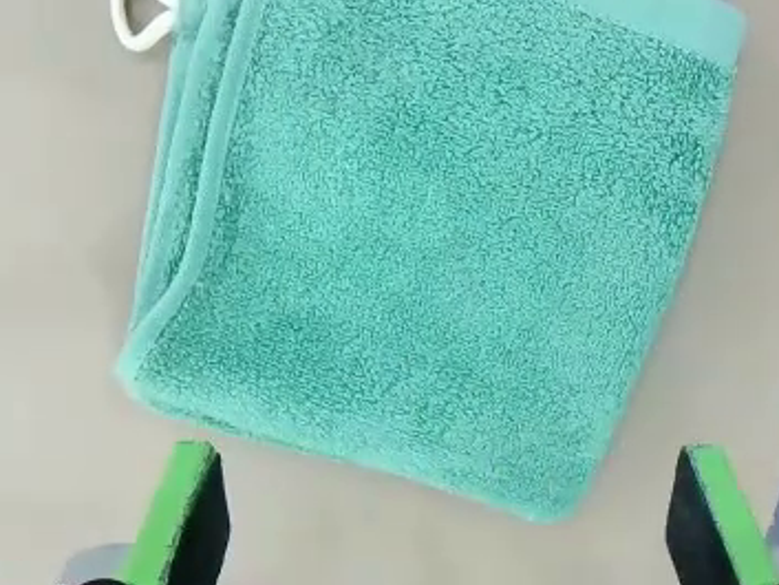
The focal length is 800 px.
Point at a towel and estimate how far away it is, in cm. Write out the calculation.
Position in the image: (433, 252)
Edges: (162, 117), (684, 266)
Span in pixels = sqrt((684 - 162)^2 + (266 - 117)^2) = 543 px
Real span ≈ 17.9 cm
Distance from the camera = focal length * real span / span in pixels = 800 * 17.9 / 543 = 26.4 cm
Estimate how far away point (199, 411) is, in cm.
24.7
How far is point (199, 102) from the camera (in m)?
0.244
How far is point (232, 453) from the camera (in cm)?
29.6
